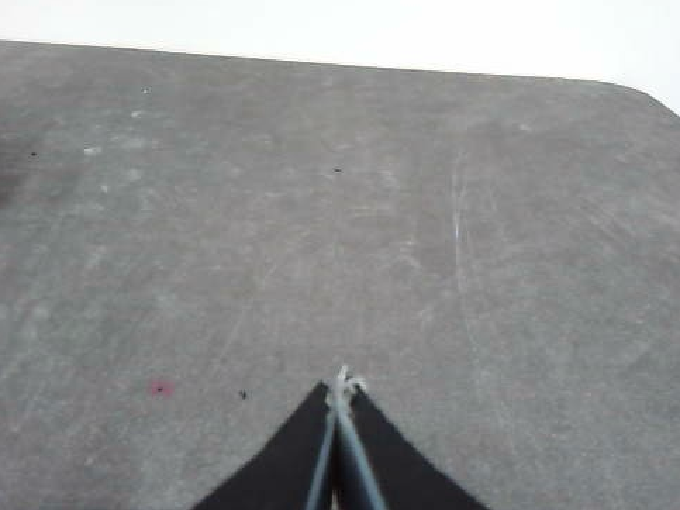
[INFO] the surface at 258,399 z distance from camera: 28.5 cm.
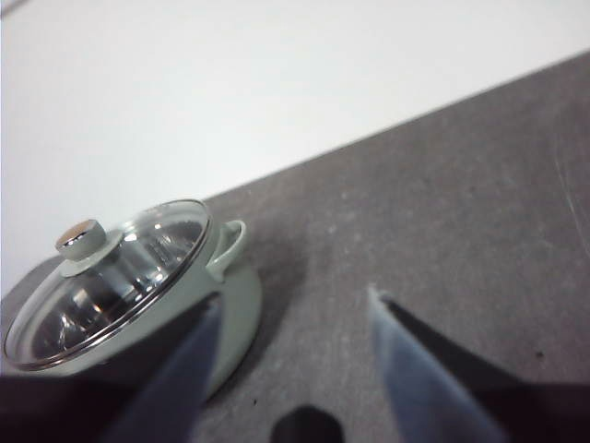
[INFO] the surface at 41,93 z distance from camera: 78.0 cm.
